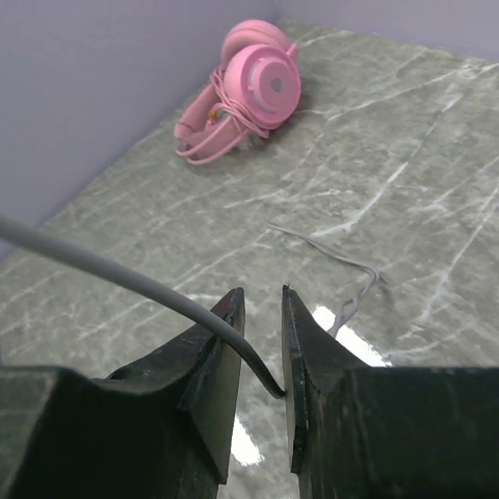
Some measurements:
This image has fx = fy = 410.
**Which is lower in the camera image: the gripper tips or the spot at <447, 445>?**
the spot at <447, 445>

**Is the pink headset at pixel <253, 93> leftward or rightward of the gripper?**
left

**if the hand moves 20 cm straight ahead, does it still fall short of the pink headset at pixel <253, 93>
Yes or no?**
yes

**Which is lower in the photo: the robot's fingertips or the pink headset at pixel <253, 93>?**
the robot's fingertips

